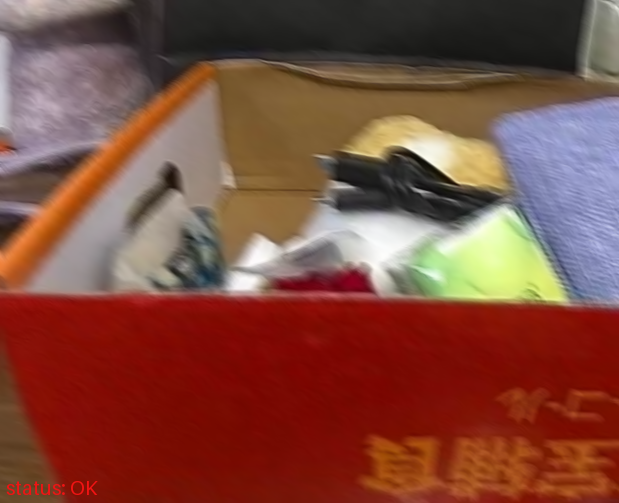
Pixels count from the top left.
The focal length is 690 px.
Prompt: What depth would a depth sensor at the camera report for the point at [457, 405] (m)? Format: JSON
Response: {"estimate_m": 0.144}

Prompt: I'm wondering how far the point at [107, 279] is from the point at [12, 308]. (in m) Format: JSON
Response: {"estimate_m": 0.067}

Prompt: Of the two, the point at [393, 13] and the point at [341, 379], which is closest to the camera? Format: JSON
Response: {"estimate": "point at [341, 379]"}

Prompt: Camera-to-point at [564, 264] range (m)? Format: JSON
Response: {"estimate_m": 0.213}

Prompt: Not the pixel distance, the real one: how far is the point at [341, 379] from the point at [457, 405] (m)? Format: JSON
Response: {"estimate_m": 0.026}

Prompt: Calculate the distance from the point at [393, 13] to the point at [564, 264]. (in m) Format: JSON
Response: {"estimate_m": 0.232}

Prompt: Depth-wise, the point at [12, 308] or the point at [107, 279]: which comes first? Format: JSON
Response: {"estimate": "point at [12, 308]"}

